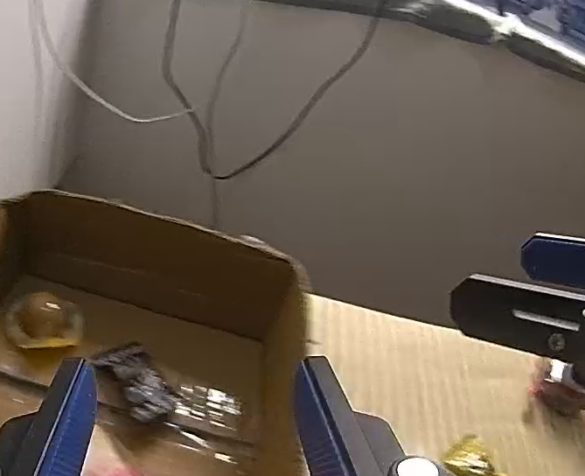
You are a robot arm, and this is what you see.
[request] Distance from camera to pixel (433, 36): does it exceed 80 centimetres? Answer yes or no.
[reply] no
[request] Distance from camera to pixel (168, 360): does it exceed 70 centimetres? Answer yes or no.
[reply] no
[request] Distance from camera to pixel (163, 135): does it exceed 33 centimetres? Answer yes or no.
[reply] yes
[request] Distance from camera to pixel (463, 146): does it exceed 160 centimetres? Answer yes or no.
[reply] no
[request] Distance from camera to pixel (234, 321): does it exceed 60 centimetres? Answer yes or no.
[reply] no
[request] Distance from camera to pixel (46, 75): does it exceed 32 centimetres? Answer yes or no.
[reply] yes
